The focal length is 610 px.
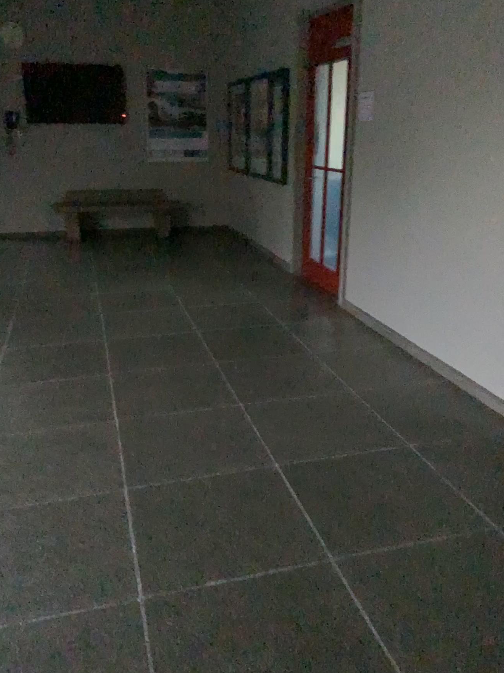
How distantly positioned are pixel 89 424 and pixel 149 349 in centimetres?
112

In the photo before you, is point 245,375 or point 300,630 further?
point 245,375

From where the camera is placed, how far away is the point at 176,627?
192 centimetres

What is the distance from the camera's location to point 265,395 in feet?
11.7

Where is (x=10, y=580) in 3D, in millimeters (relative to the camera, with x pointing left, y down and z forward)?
(837, 848, 2134)

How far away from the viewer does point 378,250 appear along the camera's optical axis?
4.65 meters

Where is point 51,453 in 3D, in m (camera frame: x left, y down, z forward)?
(0.96, 0.56, 2.94)

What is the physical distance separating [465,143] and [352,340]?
154cm

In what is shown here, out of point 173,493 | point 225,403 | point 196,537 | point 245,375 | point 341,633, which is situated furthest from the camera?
point 245,375

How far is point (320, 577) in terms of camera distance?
2127mm

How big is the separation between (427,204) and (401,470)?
6.26 ft

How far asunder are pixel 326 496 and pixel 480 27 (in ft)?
8.48

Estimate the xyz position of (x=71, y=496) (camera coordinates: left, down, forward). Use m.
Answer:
(0.76, 0.68, 2.60)

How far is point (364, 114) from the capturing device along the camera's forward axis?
477cm

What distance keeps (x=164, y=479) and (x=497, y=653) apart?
1.47m

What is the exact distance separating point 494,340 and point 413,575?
1.68 meters

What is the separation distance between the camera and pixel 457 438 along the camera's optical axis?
3.04 m

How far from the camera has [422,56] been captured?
386cm

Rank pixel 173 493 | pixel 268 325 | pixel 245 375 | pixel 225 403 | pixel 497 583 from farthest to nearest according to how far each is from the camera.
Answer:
pixel 268 325, pixel 245 375, pixel 225 403, pixel 173 493, pixel 497 583

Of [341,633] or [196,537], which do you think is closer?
[341,633]

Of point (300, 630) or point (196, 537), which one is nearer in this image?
point (300, 630)

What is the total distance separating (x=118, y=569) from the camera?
2.17m

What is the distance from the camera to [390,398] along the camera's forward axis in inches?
137
